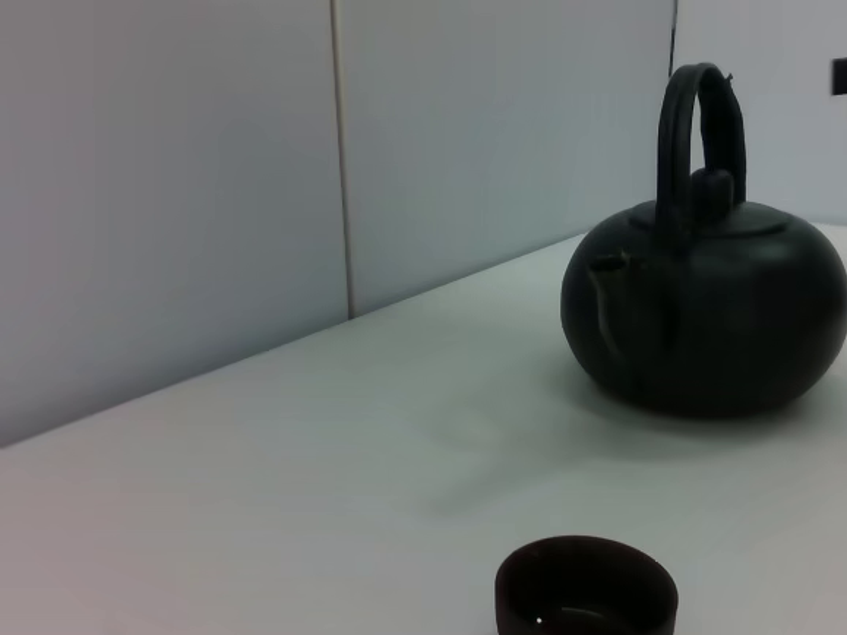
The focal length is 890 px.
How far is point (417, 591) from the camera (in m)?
0.299
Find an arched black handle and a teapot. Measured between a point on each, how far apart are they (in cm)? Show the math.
Arched black handle: pixel (699, 81), depth ≈ 40.1 cm
Teapot: pixel (707, 299), depth ≈ 37.7 cm
Gap in the image plane ≈ 9.9 cm
Depth gap = 40.1 - 37.7 = 2.4 cm
Total distance = sqrt(gap in the image plane^2 + depth gap^2) = sqrt(9.9^2 + 2.4^2) = 10.2 cm
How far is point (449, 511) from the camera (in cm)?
34.6
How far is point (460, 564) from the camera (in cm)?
31.2
